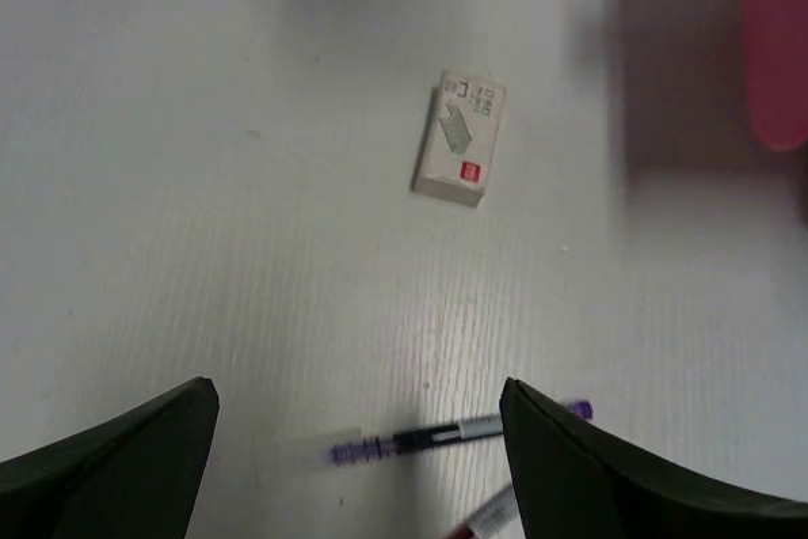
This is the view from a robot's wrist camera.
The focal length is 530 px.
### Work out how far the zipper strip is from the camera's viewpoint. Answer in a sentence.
I don't see the zipper strip anywhere in the frame.

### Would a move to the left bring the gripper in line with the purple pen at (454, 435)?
no

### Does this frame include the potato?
no

